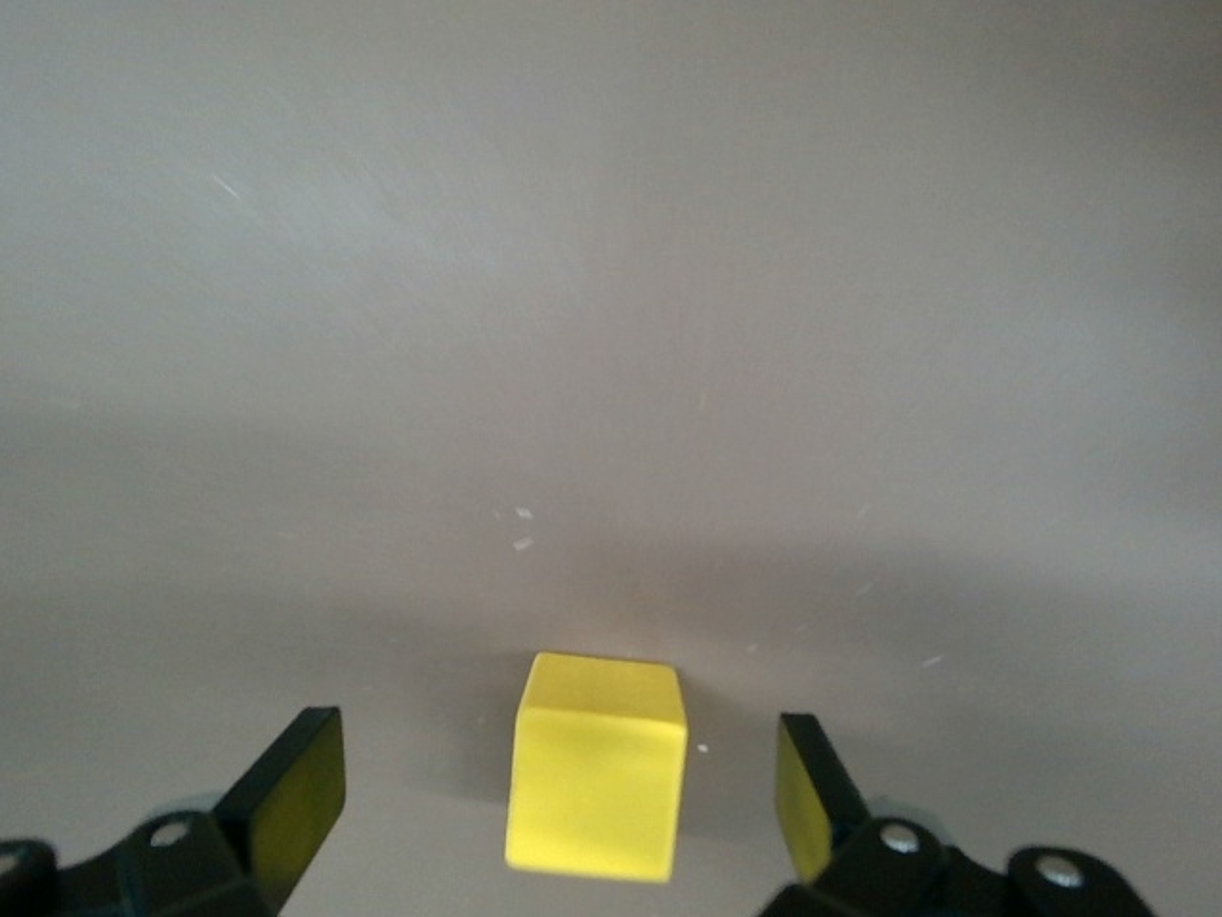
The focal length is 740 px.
I'd like to know the width of the block at <600, 734>.
0.047 metres
depth from camera for the block at <600, 734>
0.206 metres
